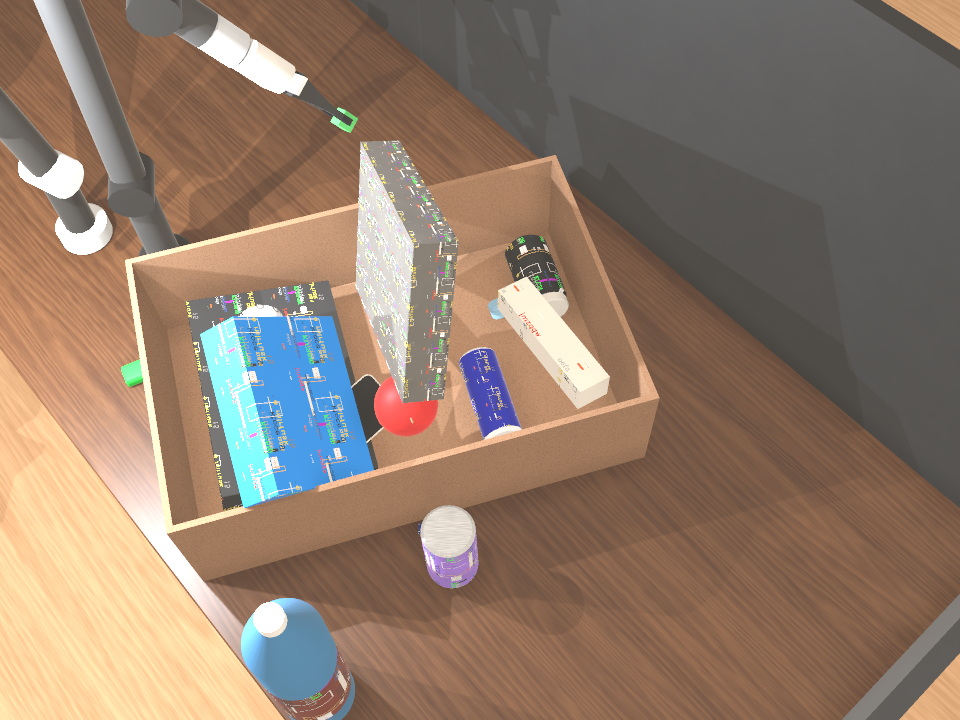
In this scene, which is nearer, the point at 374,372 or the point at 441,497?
the point at 441,497

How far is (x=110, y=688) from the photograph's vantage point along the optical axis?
2.183 m

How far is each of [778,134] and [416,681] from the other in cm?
77.7

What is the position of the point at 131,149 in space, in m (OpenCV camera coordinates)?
(-0.449, -0.271, 1.384)

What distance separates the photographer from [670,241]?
155.7cm

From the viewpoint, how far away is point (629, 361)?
136.3 cm

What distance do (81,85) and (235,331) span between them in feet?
1.138

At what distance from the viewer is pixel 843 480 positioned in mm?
1424

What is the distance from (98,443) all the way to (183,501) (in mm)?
217

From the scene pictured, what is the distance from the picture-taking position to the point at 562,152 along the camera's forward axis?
5.394 feet

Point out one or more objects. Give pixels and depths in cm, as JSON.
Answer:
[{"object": "can", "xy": [450, 546], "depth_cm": 126.4}, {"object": "box", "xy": [285, 404], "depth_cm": 125.9}]

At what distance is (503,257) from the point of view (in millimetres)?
1614

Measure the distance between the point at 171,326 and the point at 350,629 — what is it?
529 millimetres

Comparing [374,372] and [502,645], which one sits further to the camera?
[374,372]

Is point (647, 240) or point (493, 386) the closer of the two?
point (493, 386)

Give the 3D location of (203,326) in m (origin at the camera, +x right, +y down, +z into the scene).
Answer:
(-0.377, -0.046, 1.464)

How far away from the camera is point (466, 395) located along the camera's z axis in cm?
149.9

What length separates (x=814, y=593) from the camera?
4.425ft
